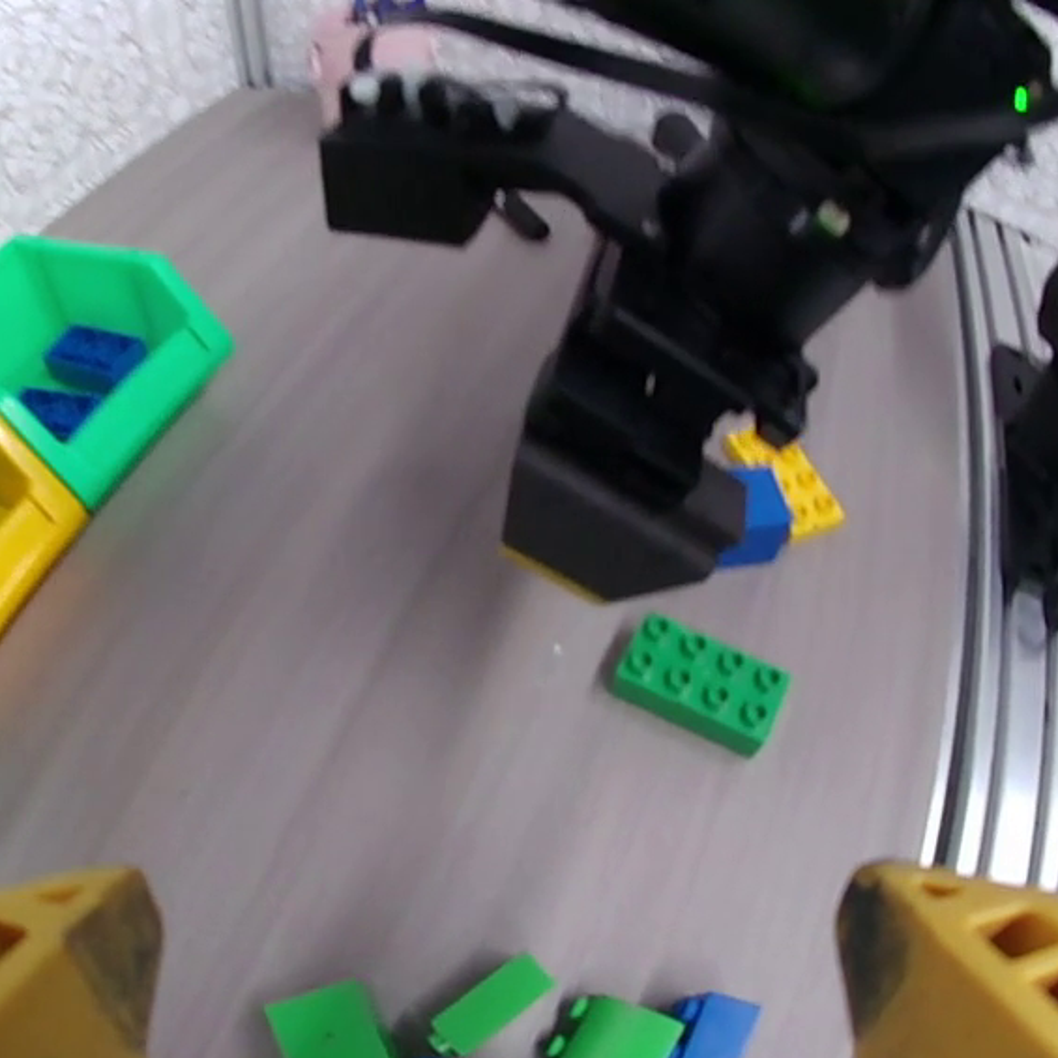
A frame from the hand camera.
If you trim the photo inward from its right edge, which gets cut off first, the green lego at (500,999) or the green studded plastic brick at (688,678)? the green studded plastic brick
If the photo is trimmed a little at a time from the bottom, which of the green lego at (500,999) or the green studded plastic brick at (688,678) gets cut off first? the green lego
